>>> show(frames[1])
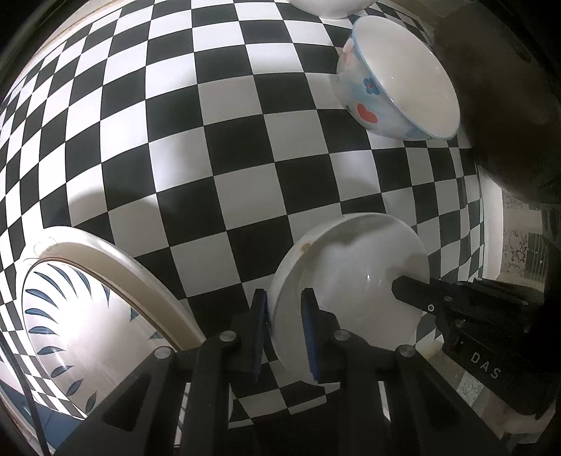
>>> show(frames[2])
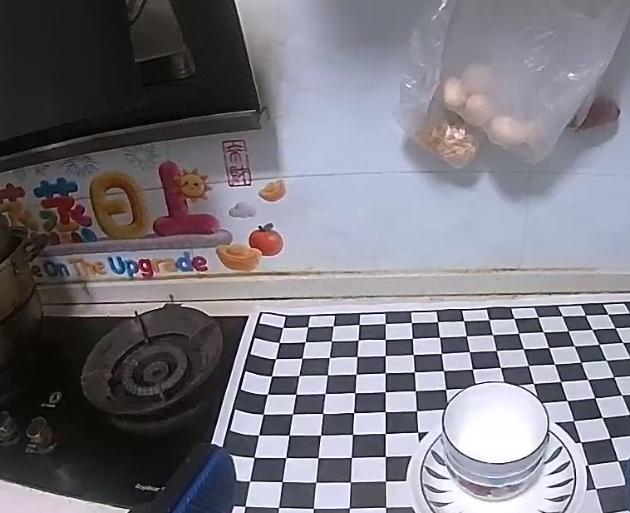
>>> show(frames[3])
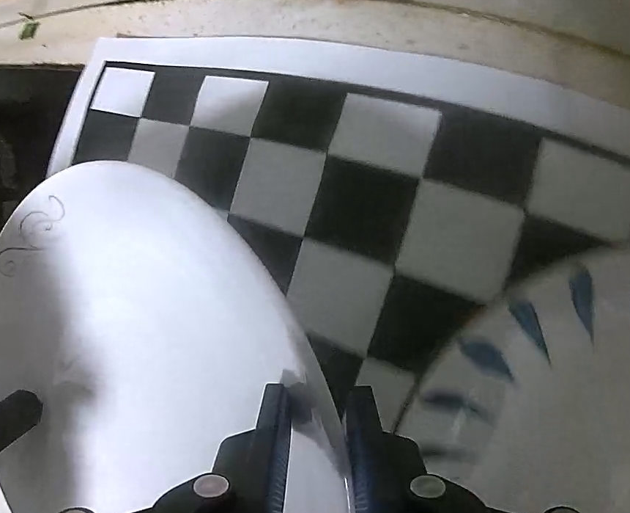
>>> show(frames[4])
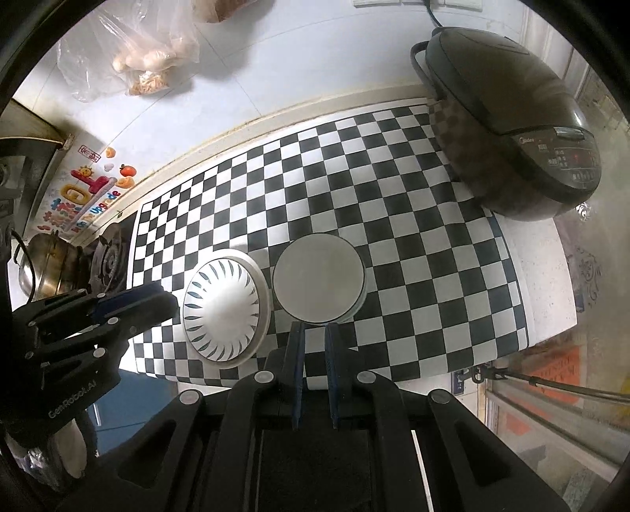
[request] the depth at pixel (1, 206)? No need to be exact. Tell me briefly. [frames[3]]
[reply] The camera is 11 inches from pixel (1, 206).
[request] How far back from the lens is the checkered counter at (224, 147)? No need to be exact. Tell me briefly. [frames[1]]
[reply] That's 5 inches.
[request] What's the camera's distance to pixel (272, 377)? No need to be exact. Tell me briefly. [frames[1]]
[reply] Close to 6 inches.
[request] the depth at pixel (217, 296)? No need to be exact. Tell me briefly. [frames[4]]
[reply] Approximately 16 inches.
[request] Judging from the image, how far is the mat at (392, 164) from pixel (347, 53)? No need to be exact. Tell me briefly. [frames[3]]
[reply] They're about 2 inches apart.
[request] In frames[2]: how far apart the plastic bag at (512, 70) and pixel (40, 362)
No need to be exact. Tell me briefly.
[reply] Around 36 inches.
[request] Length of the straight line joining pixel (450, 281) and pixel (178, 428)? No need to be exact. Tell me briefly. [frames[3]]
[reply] 5 inches
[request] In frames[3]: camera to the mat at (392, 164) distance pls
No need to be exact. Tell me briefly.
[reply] About 7 inches from the camera.
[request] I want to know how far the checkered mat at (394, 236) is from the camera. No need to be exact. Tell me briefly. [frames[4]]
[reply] I'd estimate 14 inches.
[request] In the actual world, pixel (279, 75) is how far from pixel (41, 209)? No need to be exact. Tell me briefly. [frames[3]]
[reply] I get 5 inches.
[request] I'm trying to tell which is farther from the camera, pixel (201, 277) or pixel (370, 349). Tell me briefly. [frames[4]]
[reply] Pixel (201, 277) is the farther one.
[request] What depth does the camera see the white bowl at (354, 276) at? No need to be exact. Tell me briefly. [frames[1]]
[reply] The camera is 6 inches from the white bowl at (354, 276).
